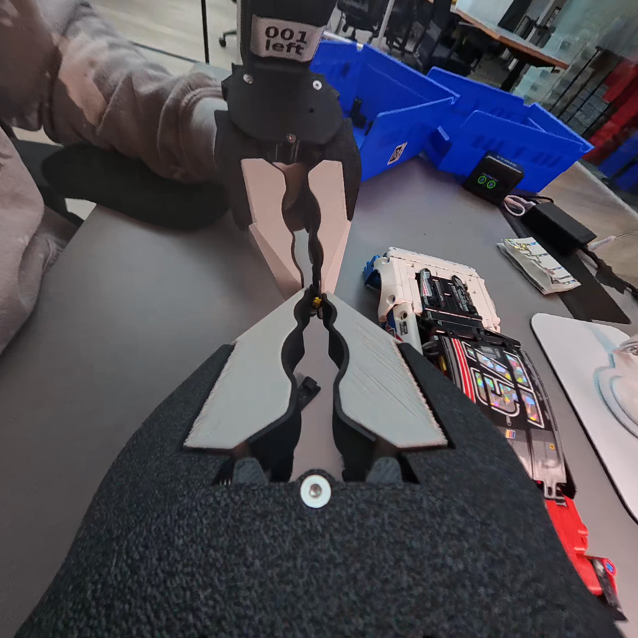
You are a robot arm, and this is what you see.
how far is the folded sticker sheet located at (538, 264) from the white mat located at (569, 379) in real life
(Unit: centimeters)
In the real scene, the white mat located at (569, 379) and the folded sticker sheet located at (538, 264) are separated by 18.3 centimeters, point to point.
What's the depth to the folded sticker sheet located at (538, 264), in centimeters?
The folded sticker sheet located at (538, 264) has a depth from the camera of 38.7 centimeters.
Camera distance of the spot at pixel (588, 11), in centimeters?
The spot at pixel (588, 11) has a depth from the camera of 362.2 centimeters.
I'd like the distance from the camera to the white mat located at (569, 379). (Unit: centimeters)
Along the camera's viewing axis, the white mat located at (569, 379) is 28.6 centimeters out.
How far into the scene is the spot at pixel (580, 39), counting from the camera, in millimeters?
The spot at pixel (580, 39) lies at roughly 3711 millimeters from the camera.
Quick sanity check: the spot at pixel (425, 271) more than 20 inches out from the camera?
no
